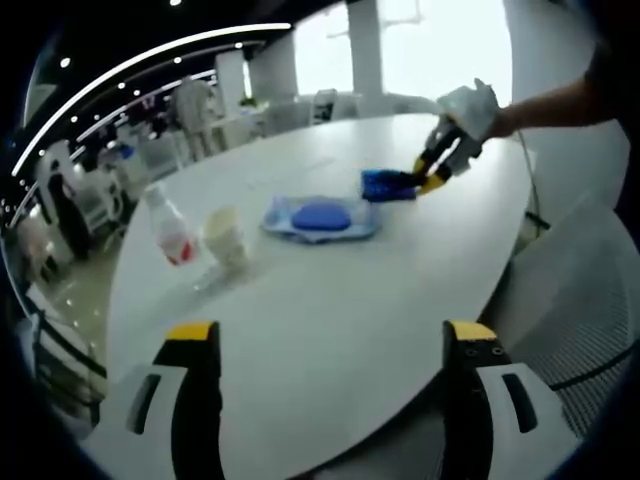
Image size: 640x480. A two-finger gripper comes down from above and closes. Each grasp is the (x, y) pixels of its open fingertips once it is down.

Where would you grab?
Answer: [[205, 255], [244, 221]]

